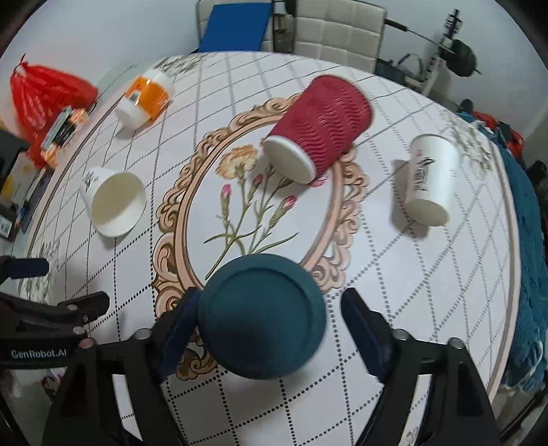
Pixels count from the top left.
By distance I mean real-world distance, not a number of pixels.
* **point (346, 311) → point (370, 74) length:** 16 inches.
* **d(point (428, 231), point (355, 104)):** 6 inches.
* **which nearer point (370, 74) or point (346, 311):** Point (346, 311).
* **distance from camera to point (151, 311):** 7 inches.
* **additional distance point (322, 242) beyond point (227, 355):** 4 inches.
